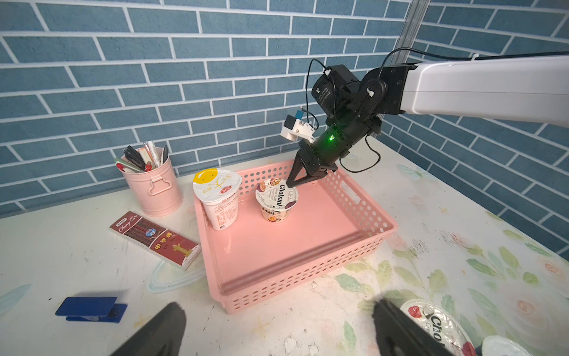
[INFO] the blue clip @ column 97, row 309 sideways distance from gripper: Left 10.4in
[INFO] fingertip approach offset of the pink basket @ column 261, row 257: 9.0in
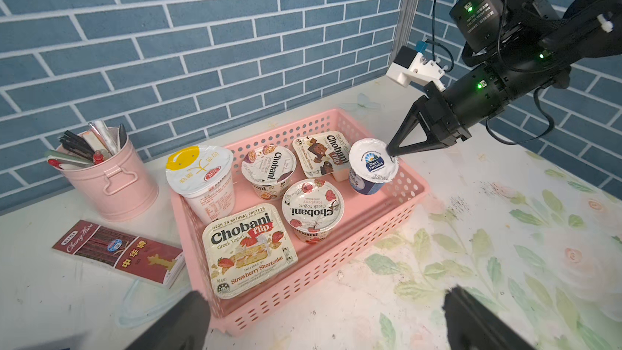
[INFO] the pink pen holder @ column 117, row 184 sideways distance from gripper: Left 12.4in
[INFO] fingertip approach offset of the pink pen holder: 10.0in
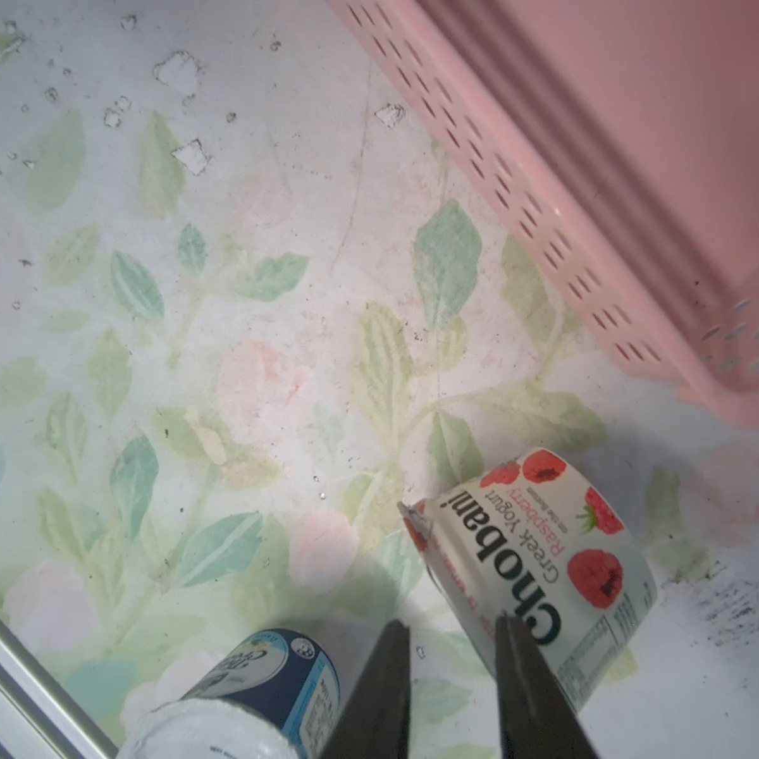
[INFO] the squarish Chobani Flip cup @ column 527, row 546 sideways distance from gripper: Right 0.9in
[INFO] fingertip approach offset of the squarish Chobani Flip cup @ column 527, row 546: 1.1in
